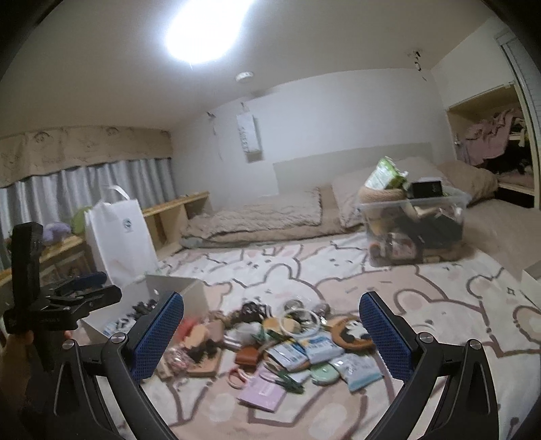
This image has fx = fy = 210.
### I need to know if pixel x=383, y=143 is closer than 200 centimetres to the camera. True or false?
True.

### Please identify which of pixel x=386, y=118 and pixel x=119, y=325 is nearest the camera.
Pixel x=119, y=325.

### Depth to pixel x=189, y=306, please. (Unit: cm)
47.5 centimetres.

